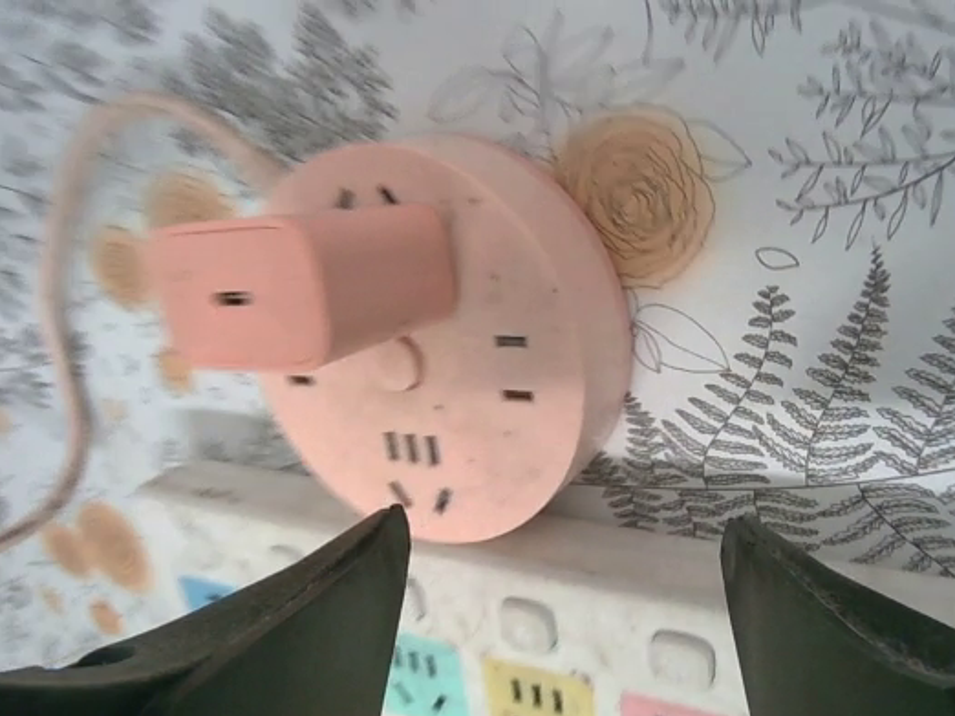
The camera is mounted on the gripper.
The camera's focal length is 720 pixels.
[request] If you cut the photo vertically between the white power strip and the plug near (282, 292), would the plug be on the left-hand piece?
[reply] yes
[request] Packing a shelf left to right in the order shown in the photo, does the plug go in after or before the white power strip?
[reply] before
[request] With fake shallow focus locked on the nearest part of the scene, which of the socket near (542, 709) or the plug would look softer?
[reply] the socket
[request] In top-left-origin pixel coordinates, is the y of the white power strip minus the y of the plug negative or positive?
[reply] positive
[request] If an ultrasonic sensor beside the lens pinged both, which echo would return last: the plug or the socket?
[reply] the socket
